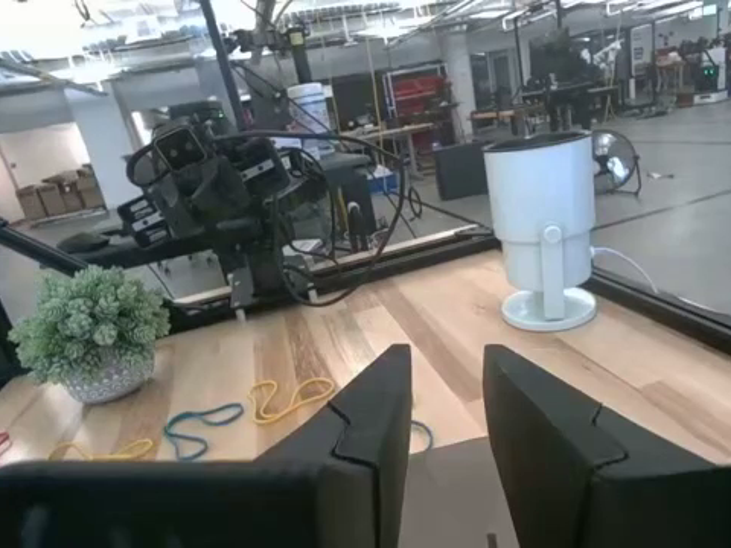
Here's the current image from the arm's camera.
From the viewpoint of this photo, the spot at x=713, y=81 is 395 centimetres away.
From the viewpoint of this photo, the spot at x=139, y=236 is 57 centimetres away.
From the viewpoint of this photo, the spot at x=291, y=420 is 45 centimetres away.
